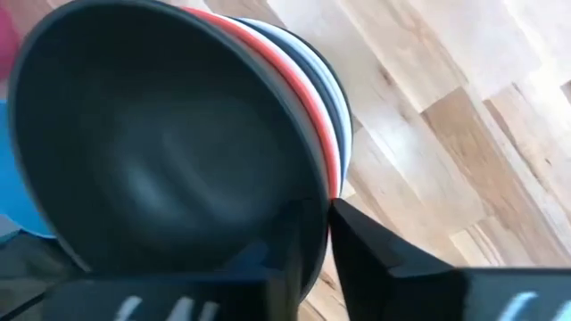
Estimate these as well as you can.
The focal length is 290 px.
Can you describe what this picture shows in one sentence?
A close-up view from a gripper shows a large dark round container nested with others that have red and pale rims, above a light wood-patterned surface, with a bit of blue and pink at the left edge.
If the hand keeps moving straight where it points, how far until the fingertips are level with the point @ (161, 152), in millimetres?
58 mm
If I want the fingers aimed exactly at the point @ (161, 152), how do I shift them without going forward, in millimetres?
84 mm to the left / 3 mm up
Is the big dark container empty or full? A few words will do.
It looks empty.
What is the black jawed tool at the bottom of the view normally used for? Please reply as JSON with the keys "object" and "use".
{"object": "gripper", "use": "grasping and holding objects"}
